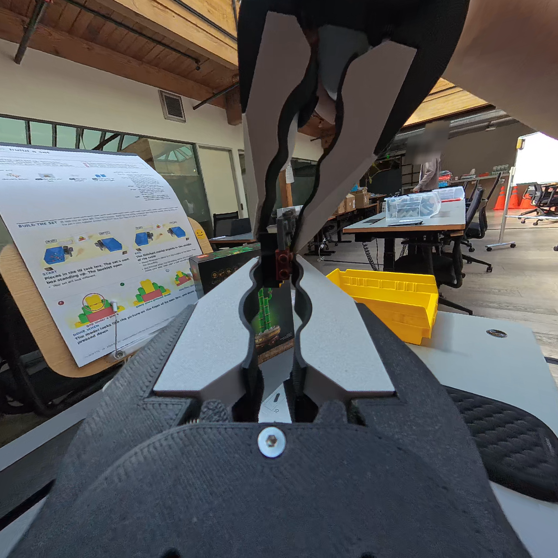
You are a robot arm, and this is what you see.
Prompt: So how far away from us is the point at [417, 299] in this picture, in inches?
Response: 26.5

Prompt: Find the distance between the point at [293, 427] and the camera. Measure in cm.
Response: 5.2

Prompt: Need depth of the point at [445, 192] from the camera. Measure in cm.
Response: 335.2

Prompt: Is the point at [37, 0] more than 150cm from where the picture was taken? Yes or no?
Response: Yes.

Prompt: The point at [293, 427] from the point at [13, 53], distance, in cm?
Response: 473.0

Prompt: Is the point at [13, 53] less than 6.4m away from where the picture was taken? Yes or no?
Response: Yes.

